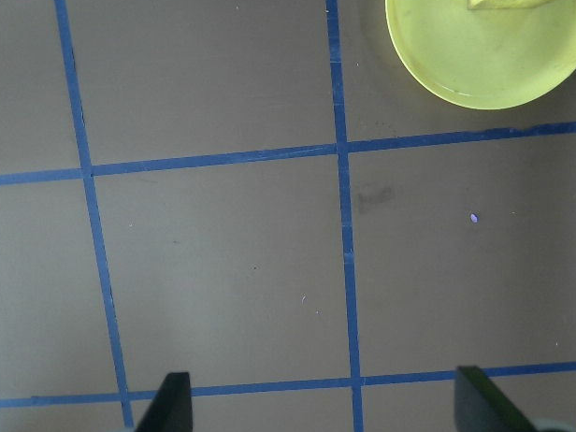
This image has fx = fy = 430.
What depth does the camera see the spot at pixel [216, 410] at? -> That's 0.462 m.
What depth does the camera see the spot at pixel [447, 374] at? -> That's 0.446 m.
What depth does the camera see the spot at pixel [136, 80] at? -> That's 0.400 m.
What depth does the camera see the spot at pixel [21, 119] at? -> That's 0.410 m.
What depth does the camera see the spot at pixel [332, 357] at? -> That's 0.446 m.
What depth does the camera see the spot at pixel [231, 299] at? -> That's 0.438 m.
